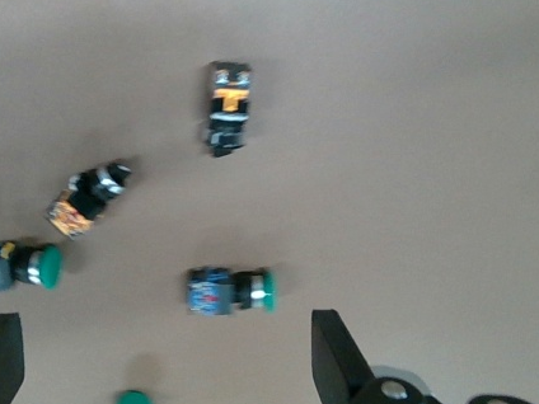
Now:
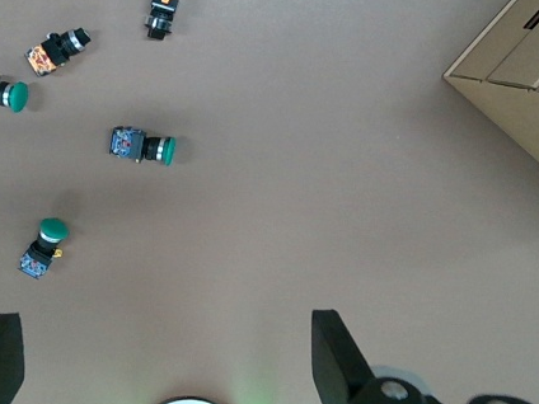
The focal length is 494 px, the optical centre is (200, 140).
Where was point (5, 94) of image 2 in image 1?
[32, 270]
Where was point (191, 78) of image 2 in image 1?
[278, 189]
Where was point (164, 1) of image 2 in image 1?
[229, 109]
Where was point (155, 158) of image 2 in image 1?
[252, 306]
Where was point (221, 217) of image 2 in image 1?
hidden
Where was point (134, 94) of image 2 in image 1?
[204, 225]
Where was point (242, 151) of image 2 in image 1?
[361, 264]
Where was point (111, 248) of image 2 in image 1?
out of view
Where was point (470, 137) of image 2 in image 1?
out of view
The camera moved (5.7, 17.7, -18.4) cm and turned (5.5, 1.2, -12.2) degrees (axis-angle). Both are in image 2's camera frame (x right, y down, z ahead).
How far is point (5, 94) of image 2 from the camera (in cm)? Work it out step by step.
Same point in image 1: (32, 270)
Lens distortion: small
With the camera's turn undone = (32, 270) rotated by (-5.5, -1.2, 12.2) degrees = (-14, 282)
Parallax in y = 282 - 94 = 188 px
Pixels from centre = 282 - 140 = 142 px
Depth = (focal length * move down - pixels from centre * move ahead) / parallax = (494 * 17.7 - 142 * (-18.4)) / 188 = (8743.8 - (-2612.8)) / 188 = 11356.6 / 188 = 60.4 cm
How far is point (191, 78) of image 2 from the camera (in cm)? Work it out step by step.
Same point in image 1: (278, 189)
Lens distortion: small
With the camera's turn undone = (278, 189) rotated by (-5.5, -1.2, 12.2) degrees = (251, 252)
Parallax in y = 252 - 78 = 174 px
Pixels from centre = 252 - 140 = 112 px
Depth = (focal length * move down - pixels from centre * move ahead) / parallax = (494 * 17.7 - 112 * (-18.4)) / 174 = (8743.8 - (-2060.8)) / 174 = 10804.6 / 174 = 62.1 cm
